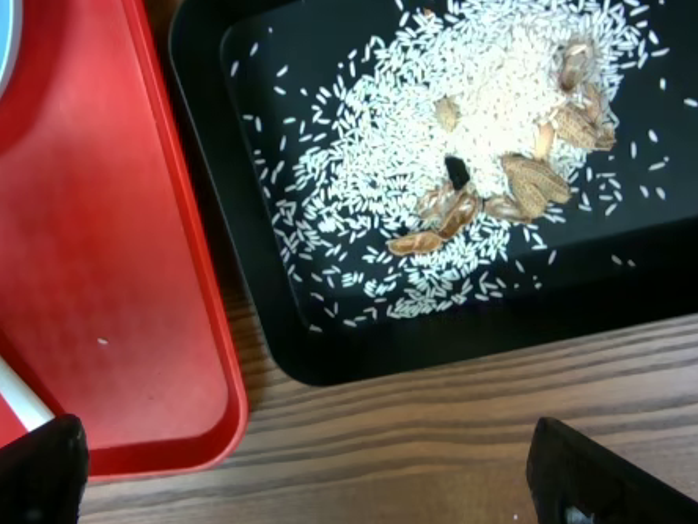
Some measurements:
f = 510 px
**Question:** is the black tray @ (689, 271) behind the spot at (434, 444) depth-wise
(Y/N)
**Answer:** N

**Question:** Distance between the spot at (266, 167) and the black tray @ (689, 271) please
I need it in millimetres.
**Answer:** Estimated: 212 mm.

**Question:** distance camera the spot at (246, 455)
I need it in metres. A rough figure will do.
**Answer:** Maybe 0.31 m.

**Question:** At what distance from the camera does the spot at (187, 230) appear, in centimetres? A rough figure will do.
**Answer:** Estimated at 27 cm.

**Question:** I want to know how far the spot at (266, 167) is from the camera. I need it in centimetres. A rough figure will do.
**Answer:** The depth is 25 cm.

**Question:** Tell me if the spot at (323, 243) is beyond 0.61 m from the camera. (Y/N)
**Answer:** N

